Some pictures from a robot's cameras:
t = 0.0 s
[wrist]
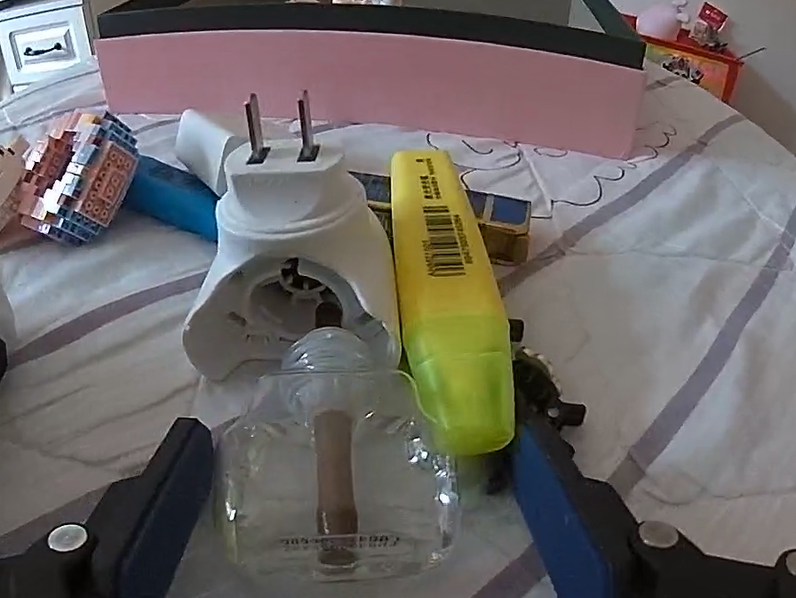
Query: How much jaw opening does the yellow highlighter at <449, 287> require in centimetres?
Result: 2.6
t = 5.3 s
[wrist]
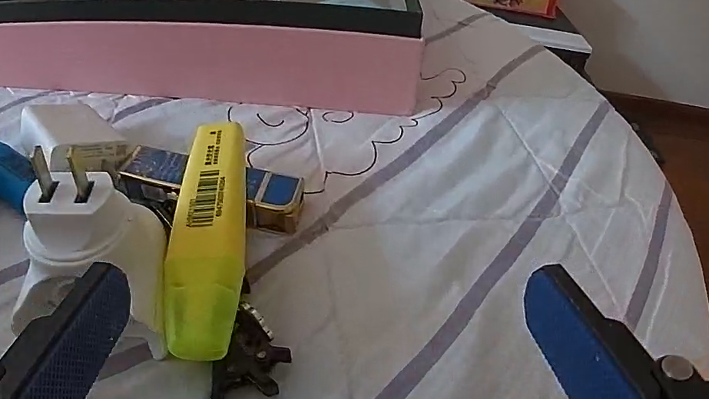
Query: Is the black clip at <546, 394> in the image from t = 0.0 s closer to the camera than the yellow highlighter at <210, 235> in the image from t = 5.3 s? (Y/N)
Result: Y
